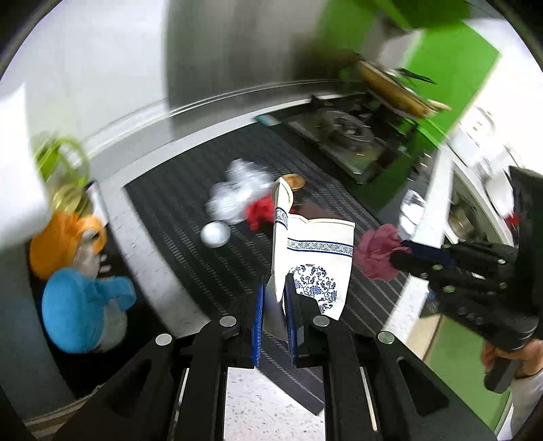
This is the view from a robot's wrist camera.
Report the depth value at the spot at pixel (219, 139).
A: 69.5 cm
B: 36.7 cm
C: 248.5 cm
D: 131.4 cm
B: 36.7 cm

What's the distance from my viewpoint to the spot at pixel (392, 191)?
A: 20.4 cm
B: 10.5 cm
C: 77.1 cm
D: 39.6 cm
D: 39.6 cm

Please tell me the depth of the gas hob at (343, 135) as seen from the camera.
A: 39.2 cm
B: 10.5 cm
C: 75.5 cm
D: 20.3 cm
A: 39.2 cm

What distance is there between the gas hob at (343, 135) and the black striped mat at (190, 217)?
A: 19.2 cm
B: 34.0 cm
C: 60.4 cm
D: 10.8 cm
B: 34.0 cm

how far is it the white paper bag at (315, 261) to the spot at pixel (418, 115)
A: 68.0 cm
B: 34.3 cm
A: 68.0 cm

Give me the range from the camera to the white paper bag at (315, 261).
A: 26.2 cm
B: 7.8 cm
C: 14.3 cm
C: 14.3 cm

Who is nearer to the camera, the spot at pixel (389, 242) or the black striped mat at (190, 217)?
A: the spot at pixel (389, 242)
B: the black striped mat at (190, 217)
A: the spot at pixel (389, 242)

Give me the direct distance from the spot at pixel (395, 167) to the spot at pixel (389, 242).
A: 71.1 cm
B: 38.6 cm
B: 38.6 cm

